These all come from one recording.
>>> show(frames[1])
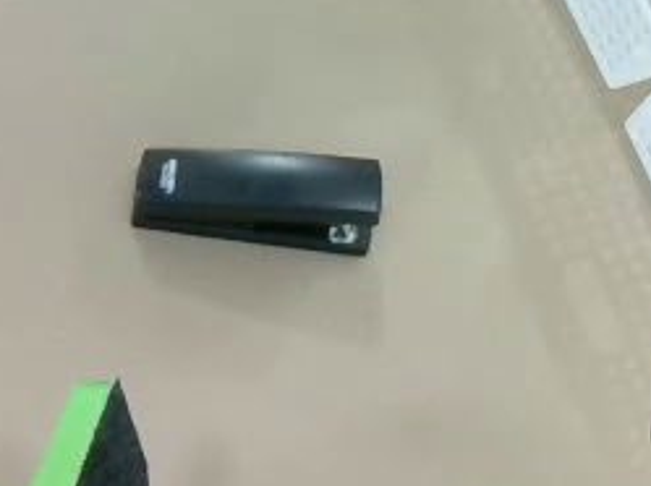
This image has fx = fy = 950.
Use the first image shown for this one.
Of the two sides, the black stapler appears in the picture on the left.
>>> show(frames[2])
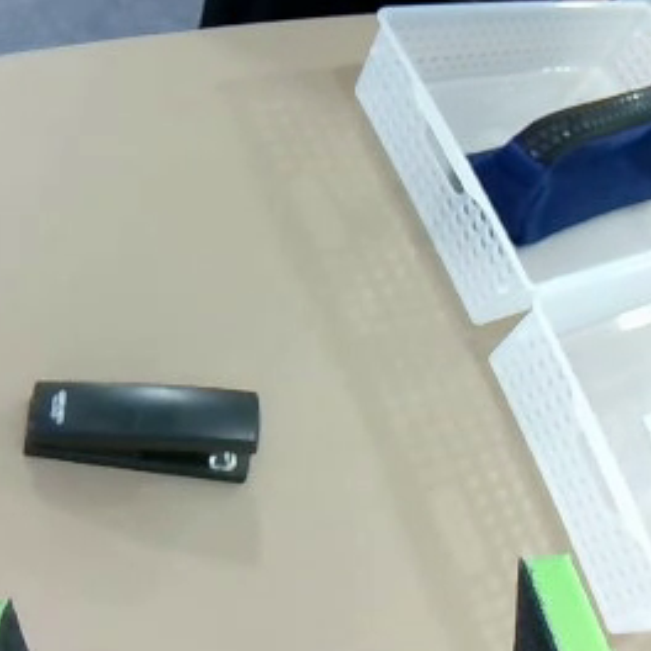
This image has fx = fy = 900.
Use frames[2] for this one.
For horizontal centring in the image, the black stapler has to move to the right.
